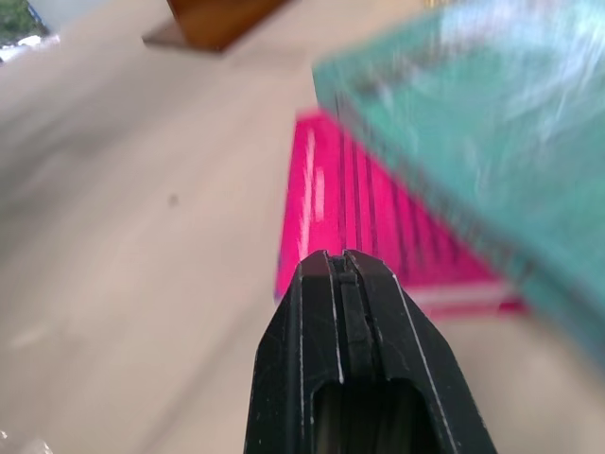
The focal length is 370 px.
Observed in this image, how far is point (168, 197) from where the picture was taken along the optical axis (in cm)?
28.6

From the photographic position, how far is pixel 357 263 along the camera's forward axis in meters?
0.080

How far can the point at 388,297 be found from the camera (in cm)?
6.9

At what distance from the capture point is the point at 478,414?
54 millimetres

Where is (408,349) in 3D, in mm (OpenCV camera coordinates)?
(18, 20, 60)

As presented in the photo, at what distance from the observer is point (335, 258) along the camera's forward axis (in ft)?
0.274

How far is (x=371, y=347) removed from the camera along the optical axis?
6.0 cm

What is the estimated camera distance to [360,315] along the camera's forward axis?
2.57 inches

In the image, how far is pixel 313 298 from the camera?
6.8 centimetres

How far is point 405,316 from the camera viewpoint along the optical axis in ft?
0.215
